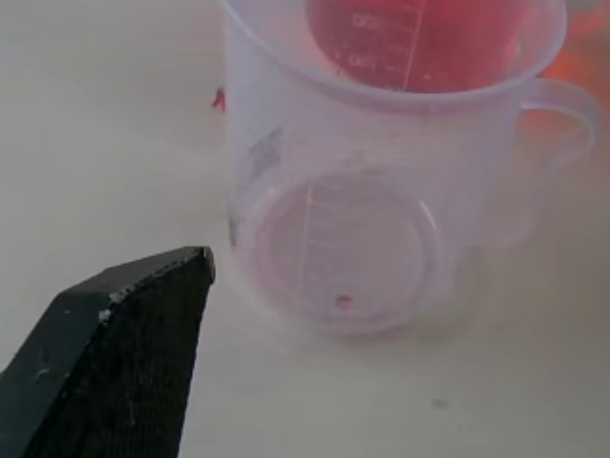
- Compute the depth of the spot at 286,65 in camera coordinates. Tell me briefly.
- Estimated at 13.9cm.
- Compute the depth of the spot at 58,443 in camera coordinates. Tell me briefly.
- Estimated at 6.4cm.
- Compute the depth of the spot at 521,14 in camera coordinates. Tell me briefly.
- Estimated at 17.1cm.
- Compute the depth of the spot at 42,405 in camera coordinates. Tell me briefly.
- Estimated at 6.5cm.
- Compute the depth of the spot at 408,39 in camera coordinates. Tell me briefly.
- Estimated at 19.5cm.
